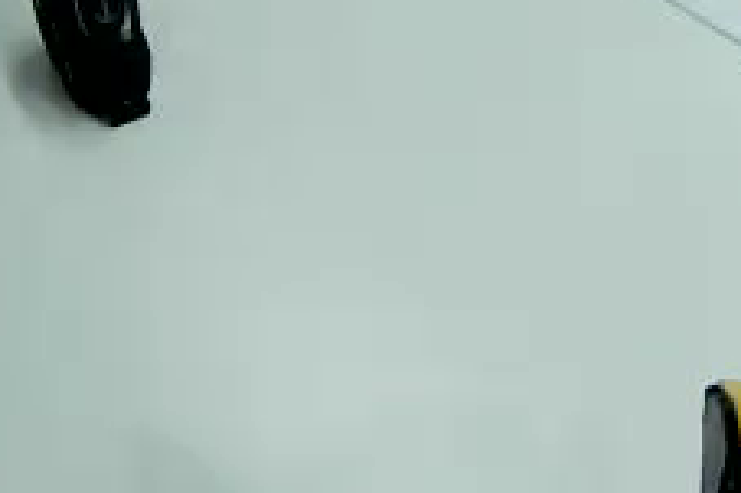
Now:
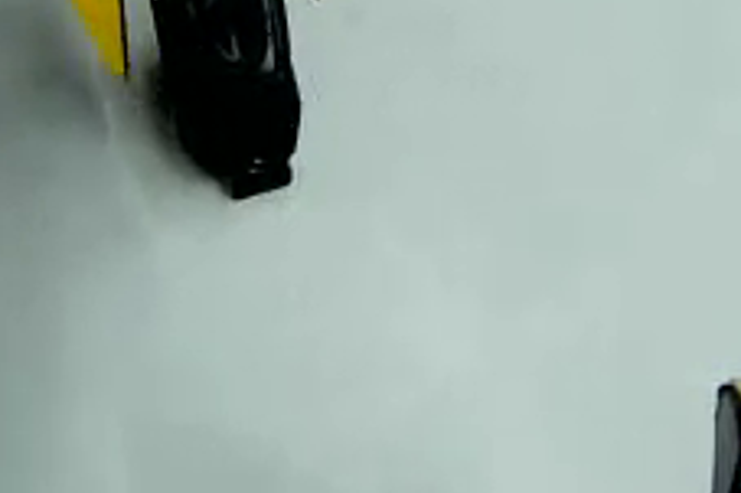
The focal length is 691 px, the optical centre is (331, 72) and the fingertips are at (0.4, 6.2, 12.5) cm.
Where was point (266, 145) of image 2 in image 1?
[130, 89]
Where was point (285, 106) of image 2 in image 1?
[141, 57]
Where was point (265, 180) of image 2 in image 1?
[132, 113]
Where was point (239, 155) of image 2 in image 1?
[113, 98]
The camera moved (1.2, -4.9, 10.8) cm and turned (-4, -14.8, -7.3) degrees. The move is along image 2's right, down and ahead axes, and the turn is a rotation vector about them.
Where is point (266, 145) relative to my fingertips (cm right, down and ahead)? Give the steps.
Same point in image 1: (130, 89)
Lens distortion: small
Without the rotation = (130, 89) rotated by (4, 14.8, 7.3) degrees = (316, 27)
Parallax in y = 27 - 145 = -118 px
Pixels from centre = 27 - 72 = -45 px
Depth = (focal length × move down - pixels from centre × move ahead) / parallax = (691 × (-4.9) - (-45) × 10.8) / (-118) = (-3385.9 - (-486)) / (-118) = -2899.9 / (-118) = 24.6 cm
Right of the camera = (x - centre x) × depth / focal length = (266 - 331) × 24.6 / 691 = -2.3 cm
Down from the camera = (y - centre y) × depth / focal length = (145 - 72) × 24.6 / 691 = 2.6 cm
From the fingertips = (right, down, depth) - fingertips = (-2.3, 2.6, 24.6) - (0.4, 6.2, 12.5) = (-2.7, -3.6, 12.1) cm
Would the fingertips close on that exact spot? no
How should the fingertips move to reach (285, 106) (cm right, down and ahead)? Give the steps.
Same point in image 1: (141, 57)
Lens distortion: small
Without the rotation = (141, 57) rotated by (4, 14.8, 7.3) degrees = (330, -2)
Parallax in y = -2 - 106 = -108 px
Pixels from centre = -2 - 72 = -74 px
Depth = (focal length × move down - pixels from centre × move ahead) / parallax = (691 × (-4.9) - (-74) × 10.8) / (-108) = (-3385.9 - (-799.2)) / (-108) = -2586.7 / (-108) = 24.0 cm
Right of the camera = (x - centre x) × depth / focal length = (285 - 331) × 24.0 / 691 = -1.6 cm
Down from the camera = (y - centre y) × depth / focal length = (106 - 72) × 24.0 / 691 = 1.2 cm
From the fingertips = (right, down, depth) - fingertips = (-1.6, 1.2, 24.0) - (0.4, 6.2, 12.5) = (-2.0, -5.0, 11.5) cm
Would the fingertips close on that exact spot? no
